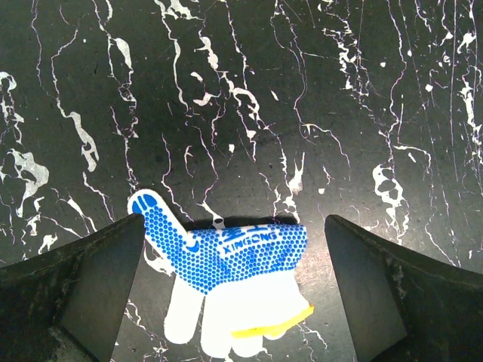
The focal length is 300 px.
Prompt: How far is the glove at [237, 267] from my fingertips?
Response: 11.1 cm

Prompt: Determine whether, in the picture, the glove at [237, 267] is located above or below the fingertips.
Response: below

